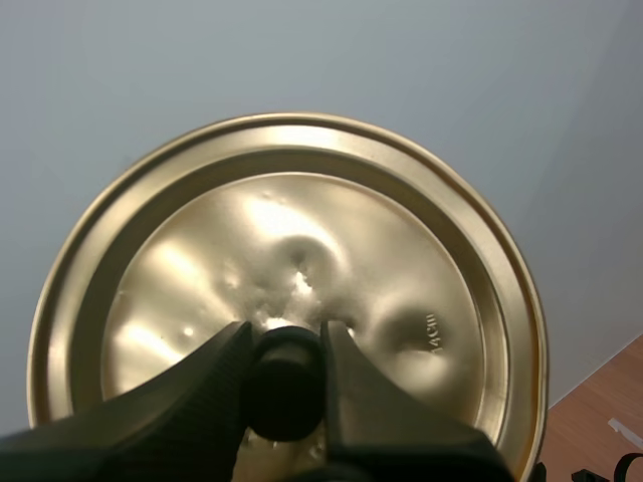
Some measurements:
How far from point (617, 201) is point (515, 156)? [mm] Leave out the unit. 183
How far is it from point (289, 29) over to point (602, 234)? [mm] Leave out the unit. 440
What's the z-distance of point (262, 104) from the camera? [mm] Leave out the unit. 299
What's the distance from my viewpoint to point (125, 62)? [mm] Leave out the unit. 268
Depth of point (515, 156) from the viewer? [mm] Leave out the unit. 390
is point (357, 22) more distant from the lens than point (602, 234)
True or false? False.
